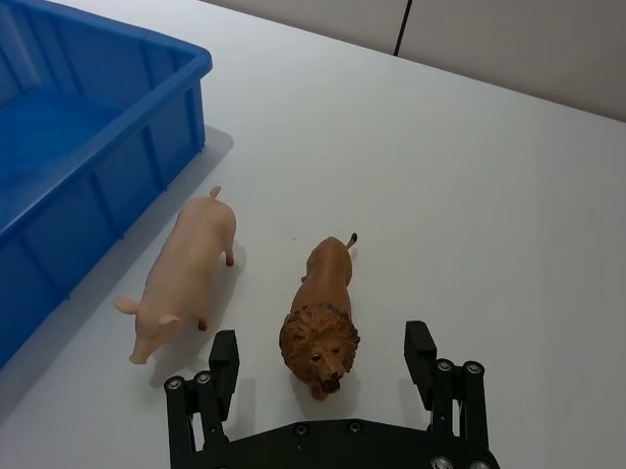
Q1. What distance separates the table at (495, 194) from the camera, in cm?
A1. 31.6 cm.

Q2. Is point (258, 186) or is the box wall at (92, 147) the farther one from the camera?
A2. Point (258, 186).

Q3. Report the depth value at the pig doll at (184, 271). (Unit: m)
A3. 0.186 m.

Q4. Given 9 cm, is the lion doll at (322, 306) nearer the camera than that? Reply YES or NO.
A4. NO.

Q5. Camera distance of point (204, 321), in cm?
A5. 21.5 cm.

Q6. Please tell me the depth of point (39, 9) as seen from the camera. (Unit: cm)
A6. 27.9 cm.

